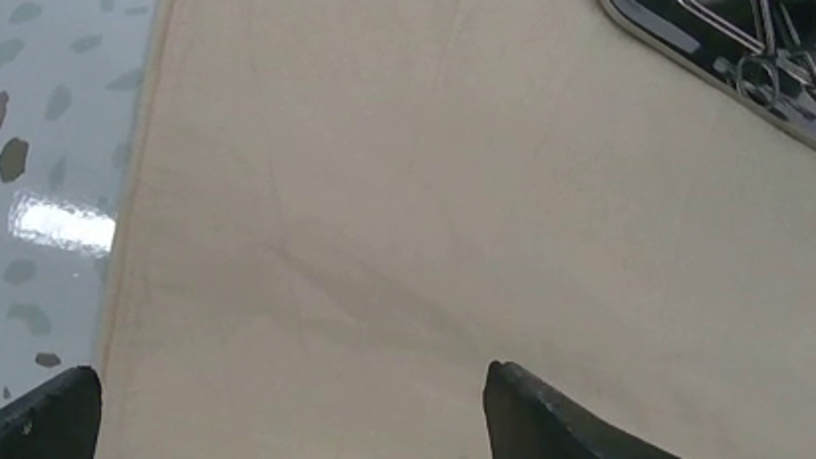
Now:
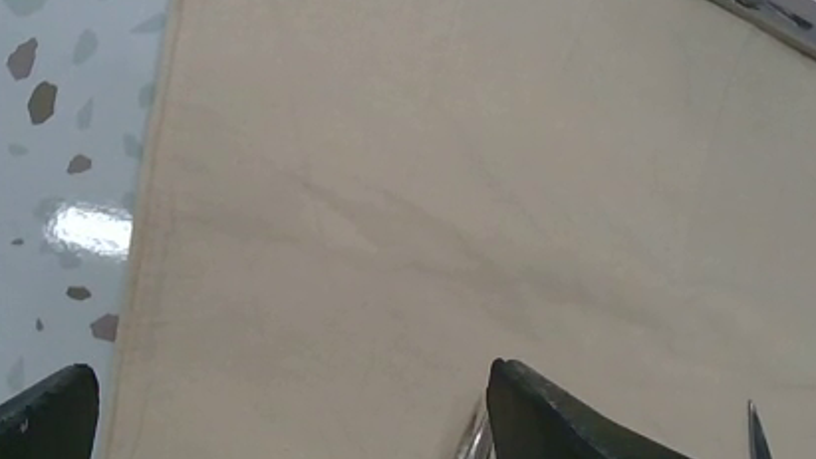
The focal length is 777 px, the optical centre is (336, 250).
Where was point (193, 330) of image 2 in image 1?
[165, 401]
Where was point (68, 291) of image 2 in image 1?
[37, 357]
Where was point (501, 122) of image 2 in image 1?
[480, 191]
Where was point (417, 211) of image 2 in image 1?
[395, 281]
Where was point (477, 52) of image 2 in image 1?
[458, 119]
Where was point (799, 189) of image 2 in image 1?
[768, 264]
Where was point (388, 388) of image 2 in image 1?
out of view
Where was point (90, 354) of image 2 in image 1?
hidden
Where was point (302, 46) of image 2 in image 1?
[282, 109]
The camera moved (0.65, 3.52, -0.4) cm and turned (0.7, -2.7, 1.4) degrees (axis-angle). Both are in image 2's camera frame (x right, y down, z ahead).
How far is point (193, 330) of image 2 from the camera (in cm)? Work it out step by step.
Same point in image 1: (165, 401)
Lens distortion: small
Corrected for the turn = (165, 401) rotated by (-0.7, 2.7, -1.4) degrees = (206, 413)
Shift in y = 413 - 330 = 83 px
Pixels from centre = 413 - 250 = 163 px
Depth = (focal length * move down - pixels from centre * move ahead) / shift = (777 * 3.52 - 163 * (-0.4)) / 83 = (2735.04 - (-65.2)) / 83 = 2800.24 / 83 = 33.7 cm
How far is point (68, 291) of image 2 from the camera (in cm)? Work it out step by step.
Same point in image 1: (37, 357)
Lens distortion: small
Corrected for the turn = (37, 357) rotated by (-0.7, 2.7, -1.4) degrees = (81, 372)
Shift in y = 372 - 291 = 81 px
Pixels from centre = 372 - 250 = 122 px
Depth = (focal length * move down - pixels from centre * move ahead) / shift = (777 * 3.52 - 122 * (-0.4)) / 81 = (2735.04 - (-48.8)) / 81 = 2783.84 / 81 = 34.4 cm
